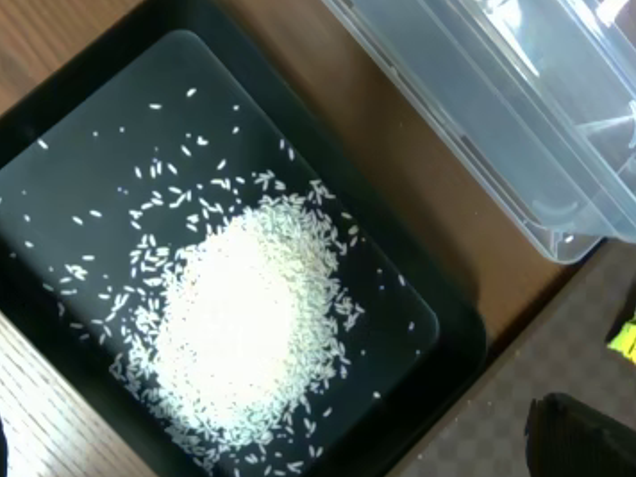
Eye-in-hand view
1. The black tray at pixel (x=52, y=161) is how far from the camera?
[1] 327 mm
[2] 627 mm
[1] 327 mm
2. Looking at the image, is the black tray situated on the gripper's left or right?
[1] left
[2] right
[1] left
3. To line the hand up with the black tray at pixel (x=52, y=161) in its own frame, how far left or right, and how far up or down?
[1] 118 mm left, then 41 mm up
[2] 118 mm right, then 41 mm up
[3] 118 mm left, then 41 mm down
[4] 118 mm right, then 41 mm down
[3] 118 mm left, then 41 mm down
